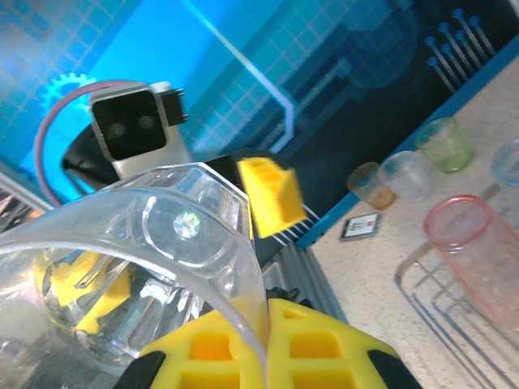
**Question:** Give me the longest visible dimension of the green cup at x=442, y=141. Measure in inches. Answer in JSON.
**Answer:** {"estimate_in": 3.8}

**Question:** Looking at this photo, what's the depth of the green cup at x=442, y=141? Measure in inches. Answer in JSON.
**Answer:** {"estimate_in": 20.6}

